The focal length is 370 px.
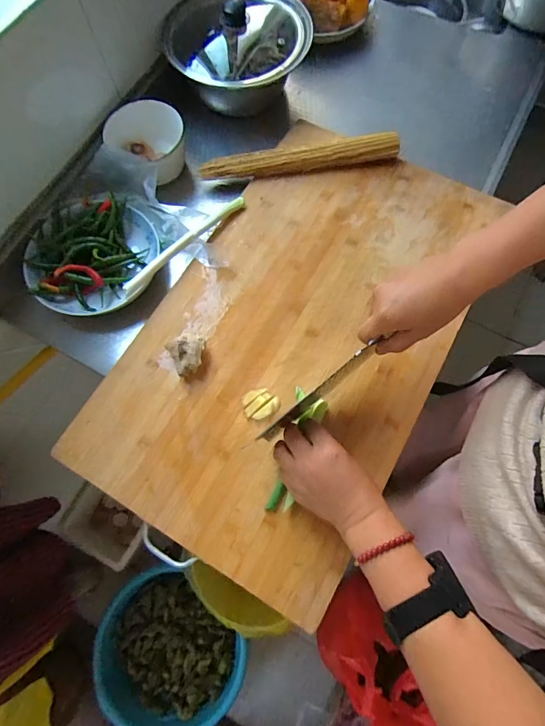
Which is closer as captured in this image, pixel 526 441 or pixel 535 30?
pixel 526 441

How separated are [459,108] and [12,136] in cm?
80.8

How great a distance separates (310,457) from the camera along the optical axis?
1.298 feet

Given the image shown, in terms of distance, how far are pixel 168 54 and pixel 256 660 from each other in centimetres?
147.2

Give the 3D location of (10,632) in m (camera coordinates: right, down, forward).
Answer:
(-0.396, 0.407, 0.559)

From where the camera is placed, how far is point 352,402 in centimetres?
48.5

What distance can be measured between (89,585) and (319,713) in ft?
2.377

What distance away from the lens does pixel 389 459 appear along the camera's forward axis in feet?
1.512

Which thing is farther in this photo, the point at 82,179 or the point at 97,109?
the point at 97,109

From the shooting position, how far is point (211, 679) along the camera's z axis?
951 mm

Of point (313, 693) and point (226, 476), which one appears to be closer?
point (226, 476)

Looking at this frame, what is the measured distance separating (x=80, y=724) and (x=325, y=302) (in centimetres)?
135.1

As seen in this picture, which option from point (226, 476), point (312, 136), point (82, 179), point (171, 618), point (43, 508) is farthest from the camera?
point (171, 618)

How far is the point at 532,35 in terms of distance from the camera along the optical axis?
683 mm

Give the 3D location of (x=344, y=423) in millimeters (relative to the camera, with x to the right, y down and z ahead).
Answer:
(93, 78, 478)

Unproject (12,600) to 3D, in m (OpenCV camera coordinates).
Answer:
(-0.408, 0.374, 0.582)

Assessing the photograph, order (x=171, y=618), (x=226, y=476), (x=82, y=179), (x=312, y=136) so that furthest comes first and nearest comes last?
(x=171, y=618), (x=312, y=136), (x=82, y=179), (x=226, y=476)

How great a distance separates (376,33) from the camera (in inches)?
27.08

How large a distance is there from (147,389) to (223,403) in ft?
0.344

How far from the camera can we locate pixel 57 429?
0.923 metres

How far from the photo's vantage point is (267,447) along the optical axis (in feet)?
1.549

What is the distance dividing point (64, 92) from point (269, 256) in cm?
48.0

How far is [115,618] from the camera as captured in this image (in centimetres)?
98.1
